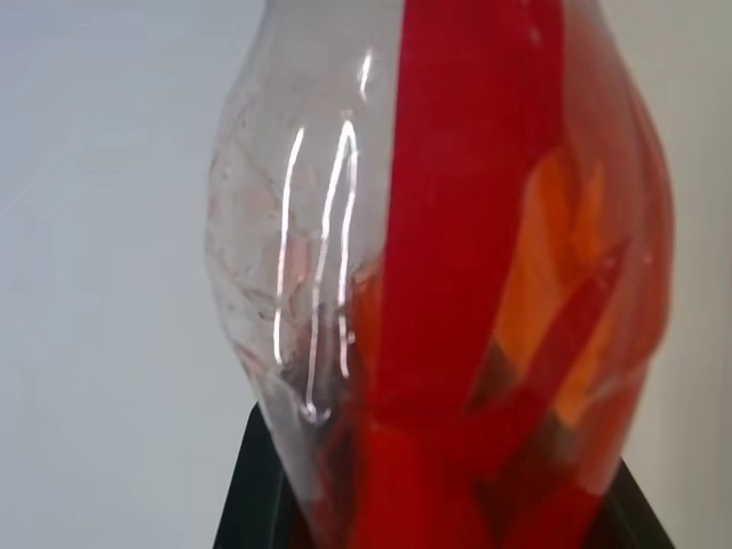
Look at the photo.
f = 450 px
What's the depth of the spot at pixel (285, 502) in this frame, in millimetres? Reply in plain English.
The range from the camera to the spot at pixel (285, 502) is 61 millimetres.
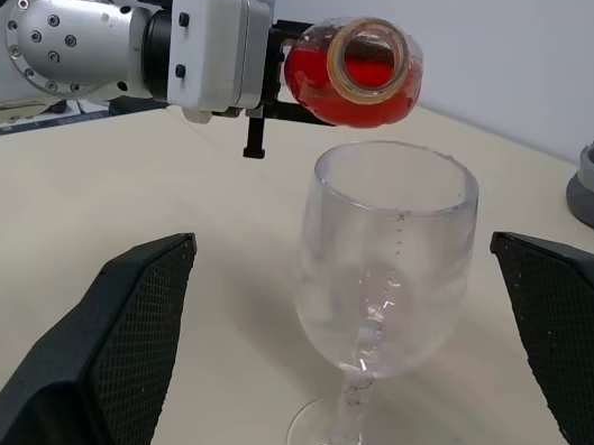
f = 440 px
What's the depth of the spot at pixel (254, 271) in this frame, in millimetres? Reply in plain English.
The range from the camera to the spot at pixel (254, 271) is 372 millimetres.
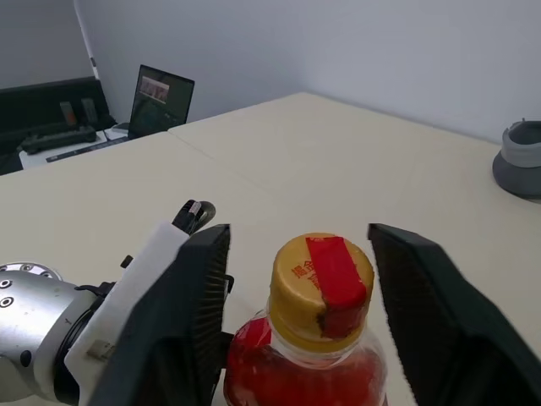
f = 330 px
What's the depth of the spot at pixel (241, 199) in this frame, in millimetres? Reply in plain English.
The range from the camera to the spot at pixel (241, 199) is 444 millimetres.
